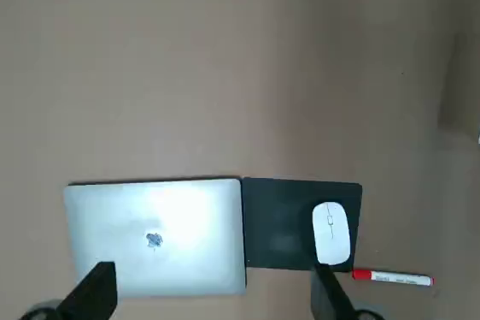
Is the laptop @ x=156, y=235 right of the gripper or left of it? For the laptop @ x=156, y=235, it's left.
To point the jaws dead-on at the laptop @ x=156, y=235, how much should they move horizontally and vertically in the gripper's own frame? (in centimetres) Move the gripper 13.2 cm left and 13.5 cm down.
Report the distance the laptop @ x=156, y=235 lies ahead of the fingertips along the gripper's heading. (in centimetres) About 40.2 cm.
